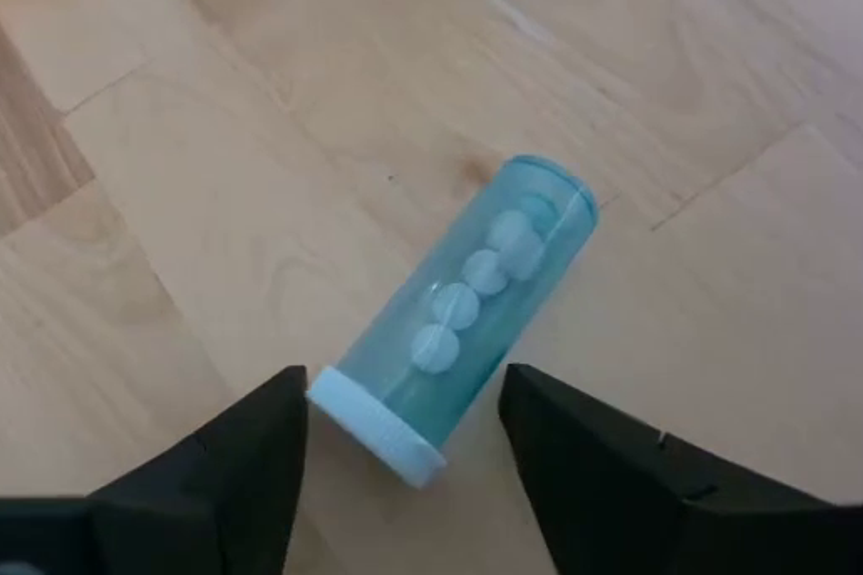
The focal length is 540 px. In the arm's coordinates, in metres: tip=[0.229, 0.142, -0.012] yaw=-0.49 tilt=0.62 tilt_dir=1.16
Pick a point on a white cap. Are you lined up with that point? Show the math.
White cap: at (339, 393)
Going straight down, the gripper lands at: (406, 383)
Gap right in the image ≈ -0.012 m
Gap up in the image ≈ -0.003 m
Image right, in the arm's axes = (cos(yaw), sin(yaw)) = (cos(-0.49), sin(-0.49)) = (0.882, -0.471)
Image up, in the arm's axes = (-sin(yaw), cos(yaw)) = (0.471, 0.882)
Move = gap right * image right + gap up * image up = -0.012 * (0.882, -0.471) + (-0.003) * (0.471, 0.882) = (-0.012, 0.003) m
Goal = tip + move = (0.229, 0.142) + (-0.012, 0.003) = (0.217, 0.145) m
Distance to move = sqrt((-0.012)^2 + 0.003^2) = 0.012 m
Lined up (within 0.02 m)? 0.012 < 0.02, so yes
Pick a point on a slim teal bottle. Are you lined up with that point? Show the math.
Slim teal bottle: at (397, 391)
Going straight down, the gripper lands at: (406, 383)
Gap right in the image ≈ -0.002 m
Gap up in the image ≈ -0.002 m
Image right, in the arm's axes = (cos(yaw), sin(yaw)) = (cos(-0.49), sin(-0.49)) = (0.882, -0.471)
Image up, in the arm's axes = (-sin(yaw), cos(yaw)) = (0.471, 0.882)
Move = gap right * image right + gap up * image up = -0.002 * (0.882, -0.471) + (-0.002) * (0.471, 0.882) = (-0.003, -0.001) m
Goal = tip + move = (0.229, 0.142) + (-0.003, -0.001) = (0.226, 0.141) m
Distance to move = sqrt((-0.003)^2 + (-0.001)^2) = 0.003 m
Lined up (within 0.02 m)? 0.003 < 0.02, so yes
